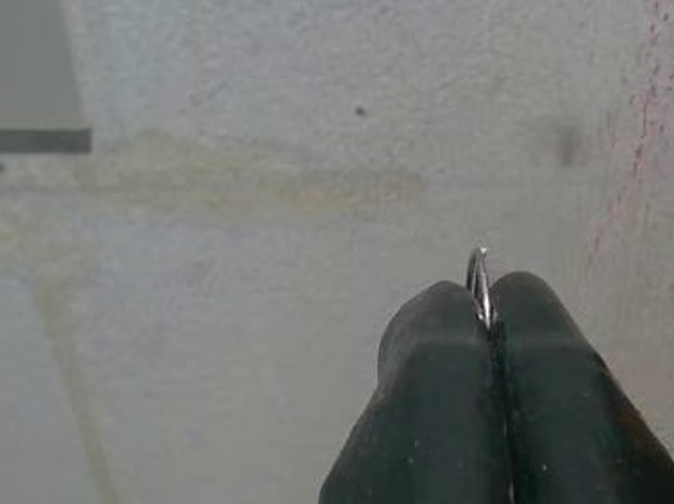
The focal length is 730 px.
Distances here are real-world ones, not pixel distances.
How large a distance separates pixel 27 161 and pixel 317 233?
0.11 meters

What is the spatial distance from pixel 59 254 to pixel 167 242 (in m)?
0.04

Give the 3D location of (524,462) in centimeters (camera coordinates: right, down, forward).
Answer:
(1.7, 1.9, 6.2)

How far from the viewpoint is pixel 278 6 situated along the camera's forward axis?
0.788 ft

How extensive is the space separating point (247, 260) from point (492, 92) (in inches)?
4.44

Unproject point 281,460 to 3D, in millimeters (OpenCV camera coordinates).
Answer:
(-25, 96, 334)

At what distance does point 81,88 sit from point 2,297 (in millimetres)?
97

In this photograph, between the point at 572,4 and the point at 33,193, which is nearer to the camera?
the point at 572,4

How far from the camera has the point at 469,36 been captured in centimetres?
24.0

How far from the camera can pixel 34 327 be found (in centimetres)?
30.7

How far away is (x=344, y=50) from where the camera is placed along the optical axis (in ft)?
0.81

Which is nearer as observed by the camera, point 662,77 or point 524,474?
point 524,474

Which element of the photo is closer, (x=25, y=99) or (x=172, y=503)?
(x=25, y=99)

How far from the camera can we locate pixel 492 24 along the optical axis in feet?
0.78

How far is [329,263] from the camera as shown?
284mm

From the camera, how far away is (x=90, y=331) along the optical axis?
12.07 inches

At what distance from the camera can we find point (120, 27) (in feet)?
0.81

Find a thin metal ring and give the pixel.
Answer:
(476,281)
